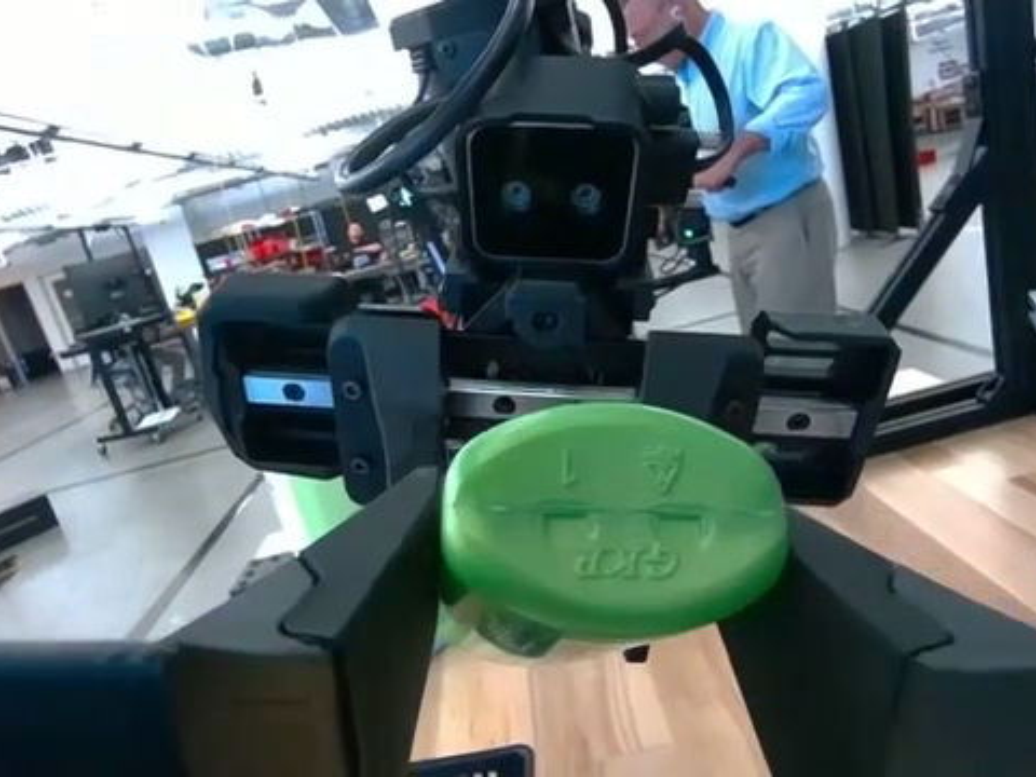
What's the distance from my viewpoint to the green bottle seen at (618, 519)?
0.078 meters

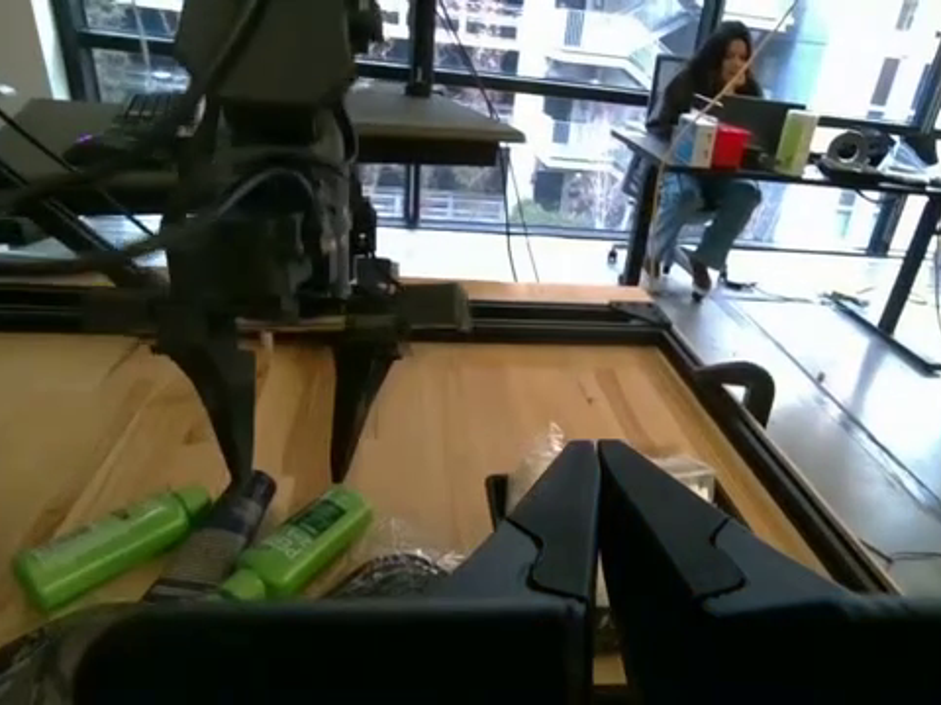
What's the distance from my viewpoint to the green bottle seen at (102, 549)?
0.352 meters

